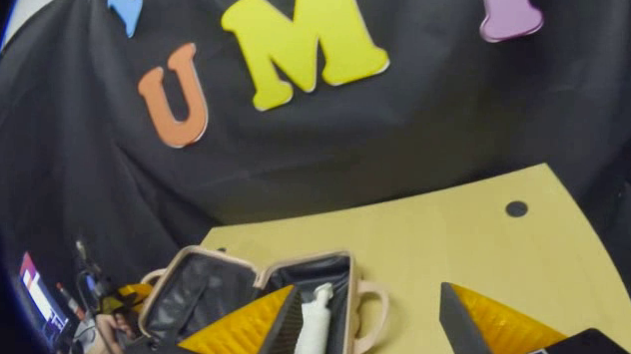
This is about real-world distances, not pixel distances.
- Euclidean distance point (388, 209) to point (249, 351): 72.0cm.
- Euclidean distance point (502, 265) to point (591, 84): 52.2cm.
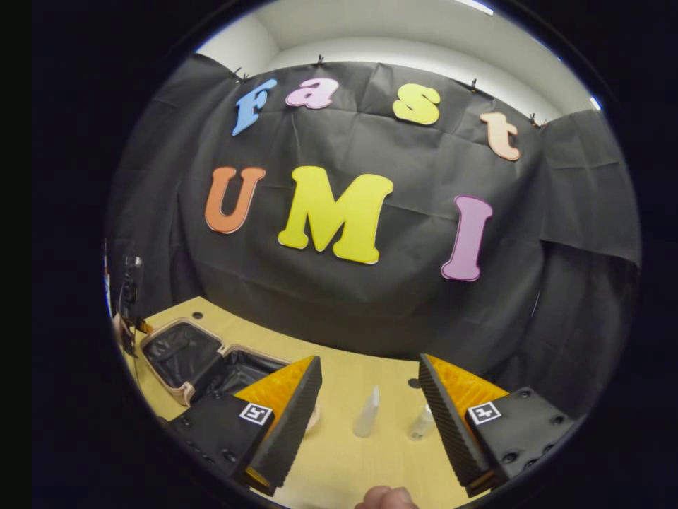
- Euclidean distance point (520, 174) to point (258, 206): 104.7cm.
- Euclidean distance point (391, 415) to point (465, 104): 128.6cm.
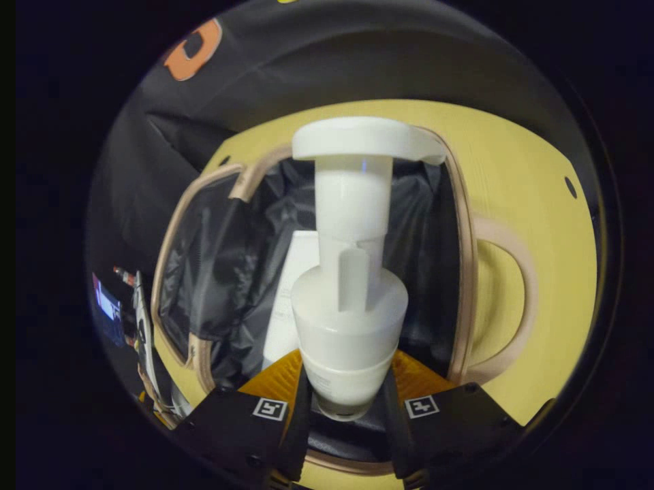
- Euclidean distance point (469, 118) to point (511, 163): 14.3cm.
- Euclidean distance point (496, 318) to point (273, 400): 19.7cm.
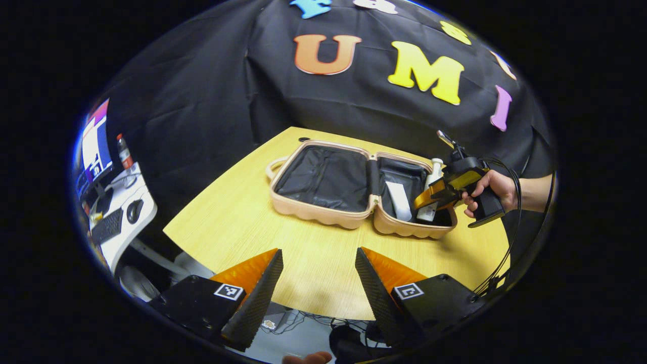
- Euclidean distance point (297, 171) to point (225, 139): 61.6cm.
- Euclidean distance point (280, 141) to point (296, 248): 51.0cm.
